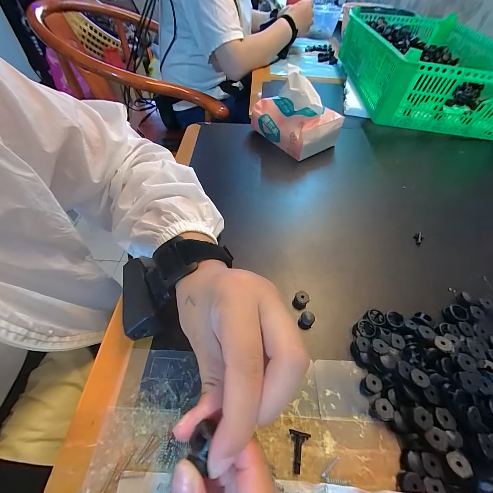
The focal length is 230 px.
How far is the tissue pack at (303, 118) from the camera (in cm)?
39.9
